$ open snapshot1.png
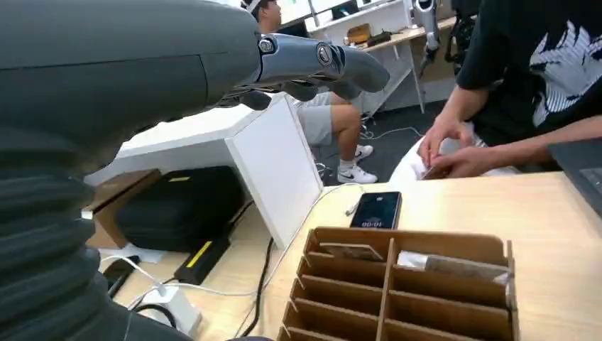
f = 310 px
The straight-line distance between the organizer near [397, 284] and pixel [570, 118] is 0.54 m.
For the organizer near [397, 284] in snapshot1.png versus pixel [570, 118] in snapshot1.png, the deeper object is pixel [570, 118] in snapshot1.png.
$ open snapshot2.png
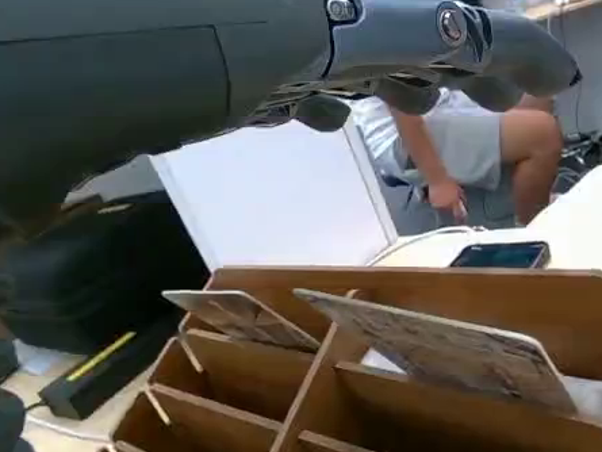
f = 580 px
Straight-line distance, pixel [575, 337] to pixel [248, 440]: 0.11 m.
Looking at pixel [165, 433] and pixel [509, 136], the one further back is pixel [509, 136].
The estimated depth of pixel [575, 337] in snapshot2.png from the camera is 0.14 m.
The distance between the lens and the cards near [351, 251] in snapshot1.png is 0.30 m.
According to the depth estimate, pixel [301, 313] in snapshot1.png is 0.32 m from the camera.
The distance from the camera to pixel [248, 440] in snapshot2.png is 0.20 m.
